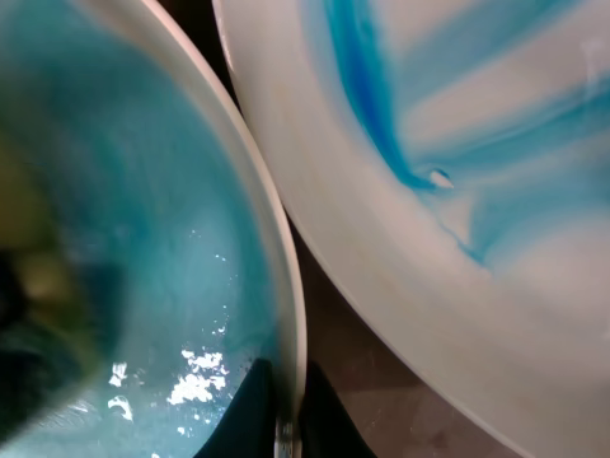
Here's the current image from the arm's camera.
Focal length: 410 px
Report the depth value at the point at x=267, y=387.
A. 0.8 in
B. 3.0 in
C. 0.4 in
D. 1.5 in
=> B.
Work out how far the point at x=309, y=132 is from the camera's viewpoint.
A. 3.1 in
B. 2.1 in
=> A.
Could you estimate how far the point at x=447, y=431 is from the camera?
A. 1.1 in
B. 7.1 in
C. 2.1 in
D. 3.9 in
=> D.
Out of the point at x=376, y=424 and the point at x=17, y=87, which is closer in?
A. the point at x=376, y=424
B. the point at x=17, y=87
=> B.
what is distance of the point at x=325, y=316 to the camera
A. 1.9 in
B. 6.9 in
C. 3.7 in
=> C.
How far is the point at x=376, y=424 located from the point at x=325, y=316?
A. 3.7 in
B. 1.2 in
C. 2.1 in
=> B.
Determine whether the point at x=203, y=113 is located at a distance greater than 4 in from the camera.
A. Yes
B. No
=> B.
